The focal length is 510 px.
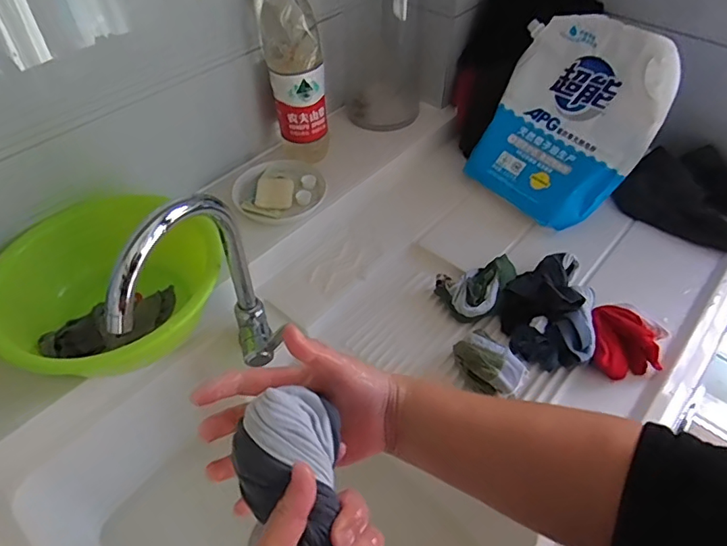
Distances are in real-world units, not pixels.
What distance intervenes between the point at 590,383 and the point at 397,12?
27.69 inches

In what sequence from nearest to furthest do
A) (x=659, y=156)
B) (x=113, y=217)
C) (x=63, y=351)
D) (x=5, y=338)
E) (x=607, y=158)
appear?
(x=5, y=338), (x=63, y=351), (x=113, y=217), (x=607, y=158), (x=659, y=156)

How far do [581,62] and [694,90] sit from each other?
1.526 feet

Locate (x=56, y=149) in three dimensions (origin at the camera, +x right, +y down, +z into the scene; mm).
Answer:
(-447, -180, 737)

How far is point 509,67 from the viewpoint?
0.915 m

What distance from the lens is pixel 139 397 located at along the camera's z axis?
73.4 centimetres

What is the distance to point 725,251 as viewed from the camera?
2.836 ft

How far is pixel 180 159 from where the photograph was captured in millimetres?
843

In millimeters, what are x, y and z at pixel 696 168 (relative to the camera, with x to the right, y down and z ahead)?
(619, -194, 941)

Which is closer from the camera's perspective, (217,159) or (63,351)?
(63,351)

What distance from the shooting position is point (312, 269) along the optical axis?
0.810 metres

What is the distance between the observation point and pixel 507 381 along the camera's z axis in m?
0.624

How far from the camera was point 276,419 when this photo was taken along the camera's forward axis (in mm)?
329

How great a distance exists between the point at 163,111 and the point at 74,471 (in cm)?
53.7

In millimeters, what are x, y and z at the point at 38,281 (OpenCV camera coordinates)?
(-401, 10, 625)

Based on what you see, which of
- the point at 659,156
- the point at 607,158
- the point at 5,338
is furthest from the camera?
the point at 659,156

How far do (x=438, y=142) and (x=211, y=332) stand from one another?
2.034 ft

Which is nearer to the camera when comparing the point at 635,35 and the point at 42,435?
the point at 42,435

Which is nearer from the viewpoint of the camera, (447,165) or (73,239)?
(73,239)

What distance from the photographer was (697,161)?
0.939 metres

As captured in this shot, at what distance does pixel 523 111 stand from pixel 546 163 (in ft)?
0.357

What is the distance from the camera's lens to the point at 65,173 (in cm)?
75.2

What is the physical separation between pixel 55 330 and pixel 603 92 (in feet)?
2.927
